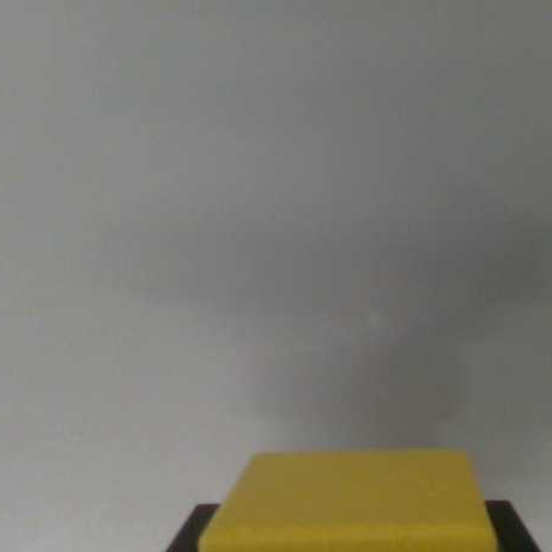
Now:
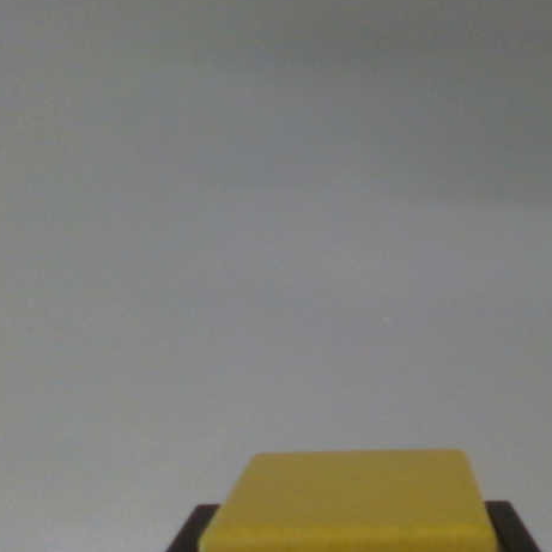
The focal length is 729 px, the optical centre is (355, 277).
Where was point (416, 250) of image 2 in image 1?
[439, 166]
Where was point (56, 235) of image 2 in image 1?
out of view
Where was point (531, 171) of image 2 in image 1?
out of view
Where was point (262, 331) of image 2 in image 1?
[132, 329]
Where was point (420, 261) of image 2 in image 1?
[449, 188]
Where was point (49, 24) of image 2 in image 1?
out of view
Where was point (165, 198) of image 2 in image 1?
out of view
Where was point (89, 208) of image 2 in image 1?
out of view
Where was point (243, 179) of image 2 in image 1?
[91, 22]
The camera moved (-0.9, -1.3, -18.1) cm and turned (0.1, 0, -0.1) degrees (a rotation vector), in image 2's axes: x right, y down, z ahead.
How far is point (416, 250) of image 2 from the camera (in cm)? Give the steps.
Same point in image 1: (439, 166)
Lens distortion: small
Corrected for the turn = (439, 166) rotated by (-0.1, 0, 0.1) degrees = (439, 167)
Disparity in y = 167 − 250 = -83 px
Pixels from centre = 167 − 277 = -110 px
Depth = (focal length × move down − pixels from centre × move ahead) ÷ disparity = (729 × (-1.3) − (-110) × (-18.1)) ÷ (-83) = (-947.7 − 1991) ÷ (-83) = -2938.7 ÷ (-83) = 35.4 cm
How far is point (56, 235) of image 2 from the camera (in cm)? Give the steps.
Same point in image 1: out of view, so can't triangulate
Depth ≈ 36.8 cm
